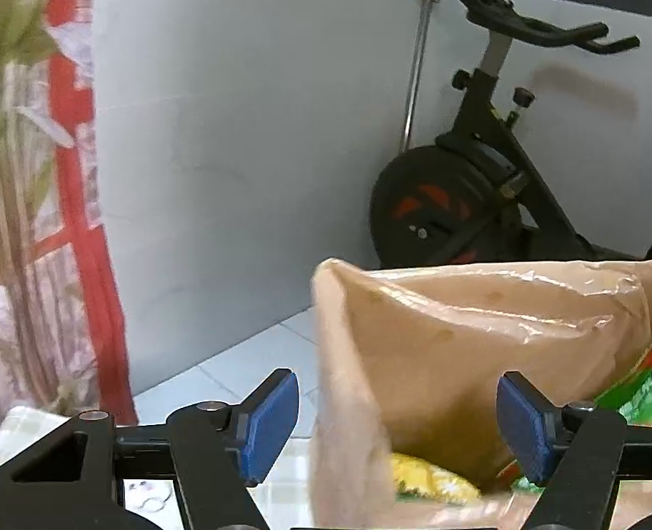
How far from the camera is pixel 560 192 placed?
1.419 meters

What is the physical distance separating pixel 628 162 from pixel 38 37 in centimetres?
136.5

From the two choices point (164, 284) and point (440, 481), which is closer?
point (440, 481)

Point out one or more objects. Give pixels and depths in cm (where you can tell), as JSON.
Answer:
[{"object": "tan plastic bag", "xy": [518, 322], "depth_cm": 33.9}, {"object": "exercise bike", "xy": [518, 171], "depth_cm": 123.0}, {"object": "yellow snack packet", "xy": [430, 486]}, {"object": "green packet", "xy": [636, 386], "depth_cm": 25.3}]

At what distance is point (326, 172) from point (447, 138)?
353 millimetres

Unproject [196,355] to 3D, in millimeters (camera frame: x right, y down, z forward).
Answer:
(-340, 232, 1343)

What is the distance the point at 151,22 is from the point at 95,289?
1.859 feet

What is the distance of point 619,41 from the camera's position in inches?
43.80

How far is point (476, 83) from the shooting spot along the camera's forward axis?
4.031 feet

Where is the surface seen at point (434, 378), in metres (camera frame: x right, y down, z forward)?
(0.071, 0.076, 0.344)

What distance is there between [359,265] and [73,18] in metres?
1.288

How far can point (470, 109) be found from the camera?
126.1 cm

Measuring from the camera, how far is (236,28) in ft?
3.621

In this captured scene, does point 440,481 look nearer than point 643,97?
Yes

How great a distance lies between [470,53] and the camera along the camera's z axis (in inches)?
60.40

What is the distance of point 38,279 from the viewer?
1.841 ft

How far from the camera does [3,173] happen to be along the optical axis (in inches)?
18.64

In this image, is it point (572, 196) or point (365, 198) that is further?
point (365, 198)
